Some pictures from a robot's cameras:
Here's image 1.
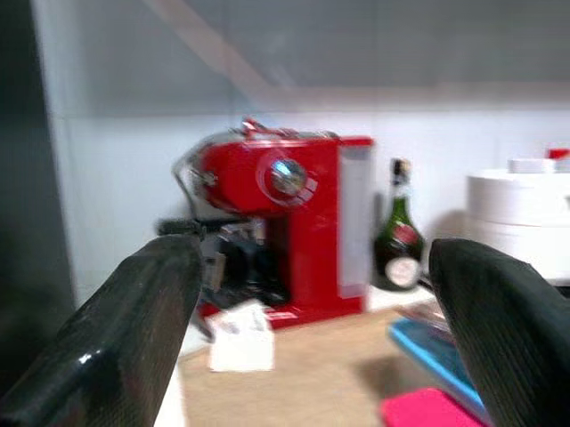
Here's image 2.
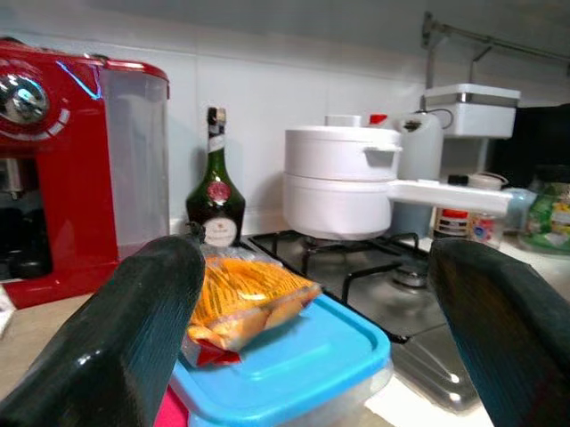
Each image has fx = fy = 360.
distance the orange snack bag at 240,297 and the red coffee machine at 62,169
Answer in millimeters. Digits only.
284
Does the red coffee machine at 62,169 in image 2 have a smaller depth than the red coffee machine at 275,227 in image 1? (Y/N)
Y
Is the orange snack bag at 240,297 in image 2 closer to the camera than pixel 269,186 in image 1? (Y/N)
Y
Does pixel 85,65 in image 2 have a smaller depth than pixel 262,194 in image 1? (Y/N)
Y
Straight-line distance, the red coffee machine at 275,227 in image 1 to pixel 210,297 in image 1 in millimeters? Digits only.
136
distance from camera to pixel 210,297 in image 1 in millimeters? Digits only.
514
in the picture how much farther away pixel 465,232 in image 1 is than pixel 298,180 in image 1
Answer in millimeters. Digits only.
155
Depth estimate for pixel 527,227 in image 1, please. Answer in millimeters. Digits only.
556
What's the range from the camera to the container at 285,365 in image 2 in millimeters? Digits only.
210
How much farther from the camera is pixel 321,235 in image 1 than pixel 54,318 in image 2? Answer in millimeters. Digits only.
149
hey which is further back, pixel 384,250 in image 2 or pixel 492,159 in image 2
pixel 492,159 in image 2
